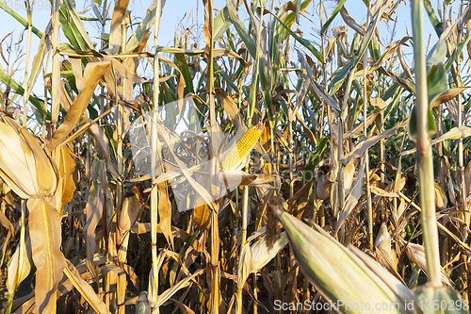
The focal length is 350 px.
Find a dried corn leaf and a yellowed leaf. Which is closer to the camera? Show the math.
Dried corn leaf: at (93, 213), depth ~ 106.4 cm
Yellowed leaf: at (79, 102), depth ~ 78.0 cm
Compare the depths: 78.0 < 106.4
Closer: yellowed leaf
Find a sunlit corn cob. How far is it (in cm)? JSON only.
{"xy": [241, 148], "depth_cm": 86.5}
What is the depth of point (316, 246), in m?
0.44
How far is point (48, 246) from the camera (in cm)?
77.6
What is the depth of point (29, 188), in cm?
76.3
